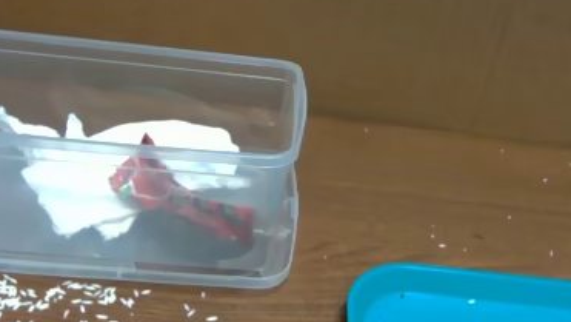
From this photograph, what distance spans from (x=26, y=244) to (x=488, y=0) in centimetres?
49.4

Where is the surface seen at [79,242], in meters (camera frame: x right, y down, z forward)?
(-0.139, 0.056, 0.344)

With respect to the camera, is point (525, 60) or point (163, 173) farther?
point (525, 60)

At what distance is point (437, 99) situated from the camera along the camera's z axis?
59.5cm

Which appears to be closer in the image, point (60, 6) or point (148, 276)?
point (148, 276)

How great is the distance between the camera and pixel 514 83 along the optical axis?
0.576 meters

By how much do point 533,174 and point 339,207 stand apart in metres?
0.243

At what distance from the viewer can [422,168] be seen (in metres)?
0.523

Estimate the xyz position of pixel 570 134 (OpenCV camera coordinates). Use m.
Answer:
(0.354, -0.033, 0.600)

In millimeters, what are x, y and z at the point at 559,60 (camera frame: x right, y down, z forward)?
(315, -115, 558)

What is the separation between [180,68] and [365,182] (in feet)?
0.661

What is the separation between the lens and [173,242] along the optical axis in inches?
13.38

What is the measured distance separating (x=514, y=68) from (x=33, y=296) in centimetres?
52.7

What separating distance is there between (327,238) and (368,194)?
0.282ft

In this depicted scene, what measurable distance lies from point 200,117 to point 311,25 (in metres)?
0.183

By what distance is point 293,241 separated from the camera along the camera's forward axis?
383 millimetres

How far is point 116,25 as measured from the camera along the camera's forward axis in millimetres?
603

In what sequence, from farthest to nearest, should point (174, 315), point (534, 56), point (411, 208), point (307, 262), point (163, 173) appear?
point (534, 56), point (411, 208), point (307, 262), point (174, 315), point (163, 173)

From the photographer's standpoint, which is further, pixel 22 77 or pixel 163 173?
pixel 22 77

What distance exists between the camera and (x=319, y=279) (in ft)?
1.179

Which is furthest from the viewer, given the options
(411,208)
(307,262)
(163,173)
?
(411,208)

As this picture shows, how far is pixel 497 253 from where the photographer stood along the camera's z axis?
1.328 feet

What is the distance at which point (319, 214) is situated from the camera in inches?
16.99
